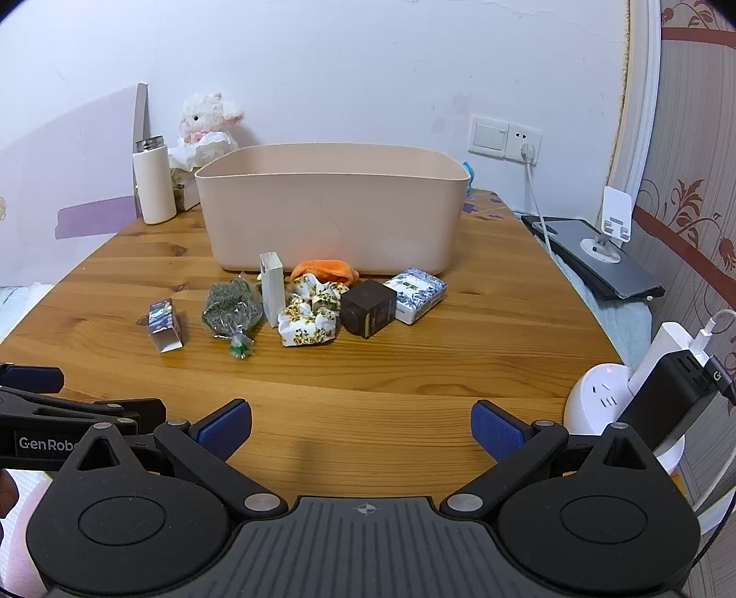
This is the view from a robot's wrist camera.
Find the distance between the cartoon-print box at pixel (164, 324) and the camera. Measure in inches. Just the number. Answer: 10.3
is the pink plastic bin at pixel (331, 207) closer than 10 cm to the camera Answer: No
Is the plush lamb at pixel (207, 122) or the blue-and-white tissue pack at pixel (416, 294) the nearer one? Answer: blue-and-white tissue pack
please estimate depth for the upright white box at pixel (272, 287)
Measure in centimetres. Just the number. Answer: 27.7
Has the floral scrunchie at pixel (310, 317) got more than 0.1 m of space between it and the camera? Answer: Yes
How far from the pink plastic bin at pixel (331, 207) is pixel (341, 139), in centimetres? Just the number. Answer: 47.7
